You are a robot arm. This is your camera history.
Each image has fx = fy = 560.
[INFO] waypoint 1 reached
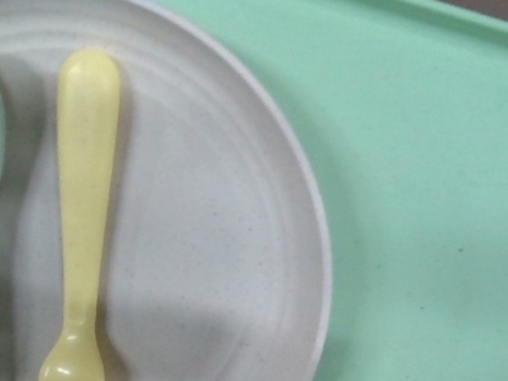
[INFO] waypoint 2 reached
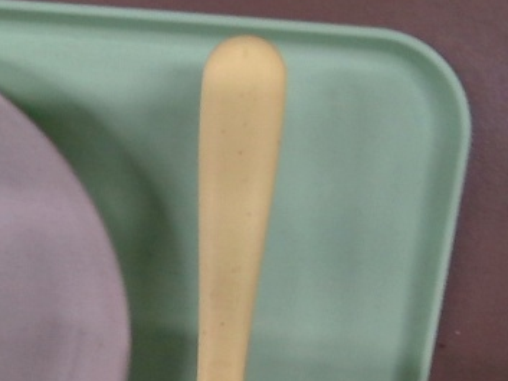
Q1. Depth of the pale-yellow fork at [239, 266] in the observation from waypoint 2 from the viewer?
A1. I'd say 13 cm.

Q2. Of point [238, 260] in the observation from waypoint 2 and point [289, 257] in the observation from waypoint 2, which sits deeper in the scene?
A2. Point [289, 257] in the observation from waypoint 2 is more distant.

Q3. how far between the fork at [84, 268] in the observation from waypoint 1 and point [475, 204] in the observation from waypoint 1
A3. ~15 cm

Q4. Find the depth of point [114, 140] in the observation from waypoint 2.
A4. Its depth is about 20 cm.

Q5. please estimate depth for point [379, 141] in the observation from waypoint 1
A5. I'd say 20 cm.

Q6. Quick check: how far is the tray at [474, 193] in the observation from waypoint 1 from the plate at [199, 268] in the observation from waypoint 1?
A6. approx 10 cm

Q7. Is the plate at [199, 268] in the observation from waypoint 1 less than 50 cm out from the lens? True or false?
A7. true

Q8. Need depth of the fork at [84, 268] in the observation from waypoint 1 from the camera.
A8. It's roughly 20 cm from the lens.

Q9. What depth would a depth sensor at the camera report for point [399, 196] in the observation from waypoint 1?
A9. Close to 21 cm.

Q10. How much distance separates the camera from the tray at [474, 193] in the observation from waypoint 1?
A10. The tray at [474, 193] in the observation from waypoint 1 sits about 20 cm away.

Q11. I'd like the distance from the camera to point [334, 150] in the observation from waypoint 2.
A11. It's about 20 cm away.

